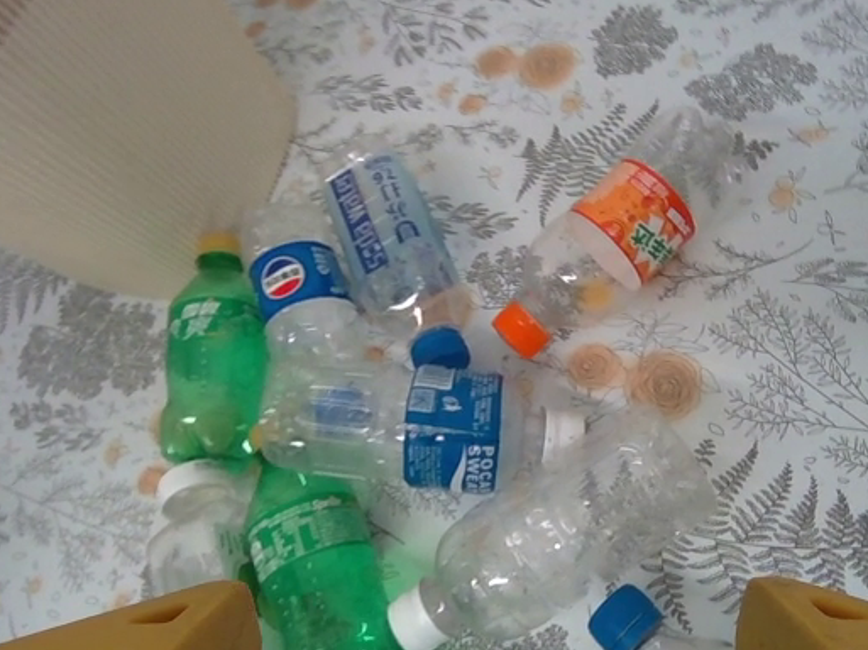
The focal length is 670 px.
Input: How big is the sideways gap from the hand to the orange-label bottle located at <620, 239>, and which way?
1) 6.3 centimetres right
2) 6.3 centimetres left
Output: 1
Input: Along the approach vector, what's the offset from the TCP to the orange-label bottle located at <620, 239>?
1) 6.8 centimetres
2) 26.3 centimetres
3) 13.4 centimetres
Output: 2
